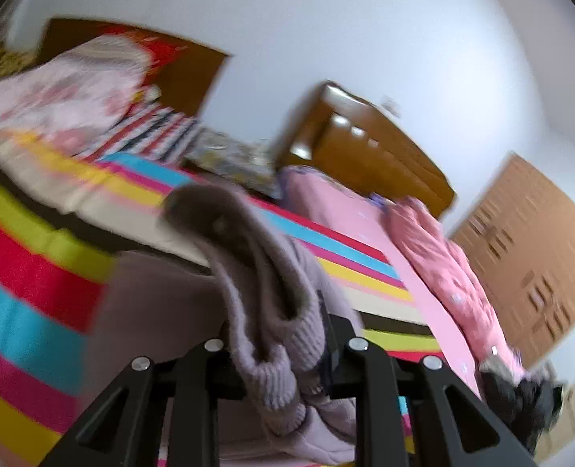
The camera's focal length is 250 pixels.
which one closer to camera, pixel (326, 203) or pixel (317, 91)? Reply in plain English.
Between pixel (326, 203) and pixel (317, 91), the one closer to the camera is pixel (326, 203).

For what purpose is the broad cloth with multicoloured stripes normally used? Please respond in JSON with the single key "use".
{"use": "covering a bed and keeping a person warm"}

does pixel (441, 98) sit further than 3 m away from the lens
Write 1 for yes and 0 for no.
0

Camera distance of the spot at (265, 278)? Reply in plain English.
Relative to the camera, the spot at (265, 278) sits at a depth of 0.09 m.

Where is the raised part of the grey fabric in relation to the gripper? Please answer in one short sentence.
The raised part of the grey fabric is between the dark jaws of the gripper.

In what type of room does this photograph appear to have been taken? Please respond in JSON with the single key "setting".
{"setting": "bedroom"}

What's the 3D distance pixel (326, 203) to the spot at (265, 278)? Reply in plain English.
Taking depth into account, pixel (326, 203) and the spot at (265, 278) are 1.09 m apart.

